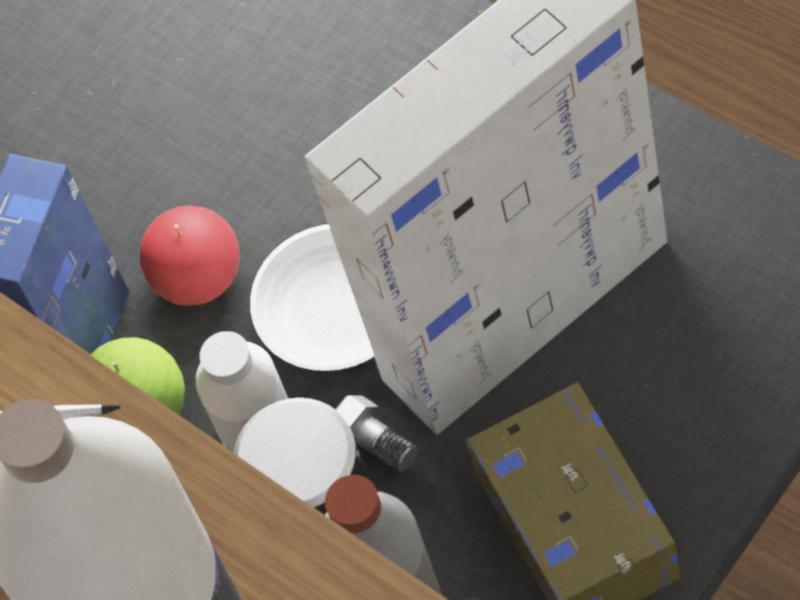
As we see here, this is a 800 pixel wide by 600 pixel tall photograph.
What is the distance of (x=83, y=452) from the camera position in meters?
1.130

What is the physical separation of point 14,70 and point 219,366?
0.362 meters

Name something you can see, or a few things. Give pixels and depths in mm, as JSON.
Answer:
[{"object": "bolt", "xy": [376, 433], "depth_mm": 1741}]

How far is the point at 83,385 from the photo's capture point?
1472mm

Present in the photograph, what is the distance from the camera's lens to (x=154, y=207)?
1873 millimetres

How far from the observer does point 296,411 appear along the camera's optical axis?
1.661 meters

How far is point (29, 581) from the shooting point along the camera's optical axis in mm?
1154

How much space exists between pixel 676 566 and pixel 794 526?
0.700 meters

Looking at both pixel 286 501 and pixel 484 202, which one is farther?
pixel 484 202

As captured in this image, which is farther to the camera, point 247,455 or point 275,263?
point 275,263

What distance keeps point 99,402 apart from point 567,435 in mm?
341

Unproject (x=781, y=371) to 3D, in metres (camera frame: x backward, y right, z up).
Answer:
(-1.748, 0.240, -0.045)

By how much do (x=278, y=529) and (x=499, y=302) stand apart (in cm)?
32.6

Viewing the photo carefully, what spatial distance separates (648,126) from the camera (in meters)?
1.673

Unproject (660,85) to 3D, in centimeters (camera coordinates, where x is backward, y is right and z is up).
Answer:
(-257.6, 24.1, 19.9)

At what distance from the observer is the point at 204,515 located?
142.6 cm

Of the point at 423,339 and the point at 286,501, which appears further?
the point at 423,339

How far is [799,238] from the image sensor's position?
1.790 meters
